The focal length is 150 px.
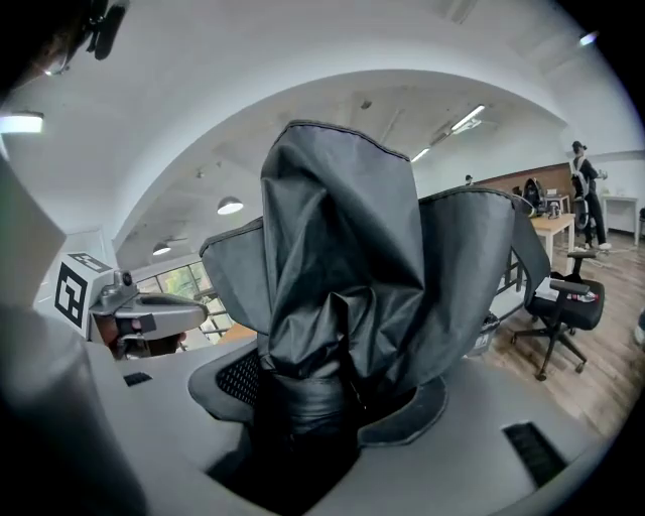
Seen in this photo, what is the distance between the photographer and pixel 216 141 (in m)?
0.908

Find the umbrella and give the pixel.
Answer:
(344,271)
